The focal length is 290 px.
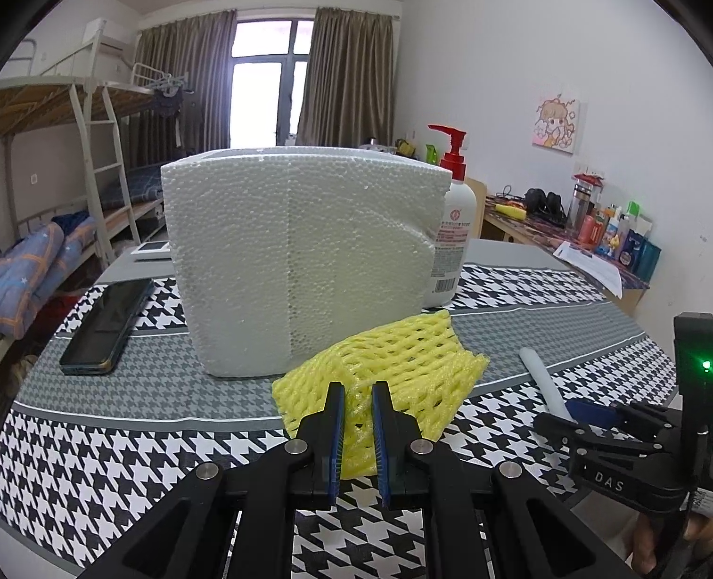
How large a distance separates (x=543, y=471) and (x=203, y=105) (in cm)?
393.4

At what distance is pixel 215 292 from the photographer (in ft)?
0.540

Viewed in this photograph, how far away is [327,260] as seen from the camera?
0.578 ft

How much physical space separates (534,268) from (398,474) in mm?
560

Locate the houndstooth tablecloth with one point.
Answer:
(118,440)

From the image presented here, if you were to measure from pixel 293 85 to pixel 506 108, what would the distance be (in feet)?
8.865

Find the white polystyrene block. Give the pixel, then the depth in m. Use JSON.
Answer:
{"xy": [298, 261], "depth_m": 0.170}

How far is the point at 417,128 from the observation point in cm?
261.4

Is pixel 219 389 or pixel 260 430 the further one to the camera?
pixel 219 389

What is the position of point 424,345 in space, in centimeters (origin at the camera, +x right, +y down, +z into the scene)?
(3.6, 2.9, 14.8)

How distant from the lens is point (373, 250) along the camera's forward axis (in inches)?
7.17

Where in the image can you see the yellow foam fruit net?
(393,355)

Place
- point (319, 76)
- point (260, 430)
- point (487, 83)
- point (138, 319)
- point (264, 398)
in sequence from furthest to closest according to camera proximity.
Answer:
1. point (319, 76)
2. point (487, 83)
3. point (138, 319)
4. point (264, 398)
5. point (260, 430)

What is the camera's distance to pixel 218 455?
14.9 cm

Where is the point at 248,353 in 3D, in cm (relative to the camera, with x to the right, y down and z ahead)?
(-7.8, 4.5, 19.6)

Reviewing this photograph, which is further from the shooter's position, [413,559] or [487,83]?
[487,83]

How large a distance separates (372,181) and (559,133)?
1.527 meters

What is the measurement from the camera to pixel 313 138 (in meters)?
3.155

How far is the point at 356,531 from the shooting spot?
0.118 m

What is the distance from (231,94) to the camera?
274.0 cm
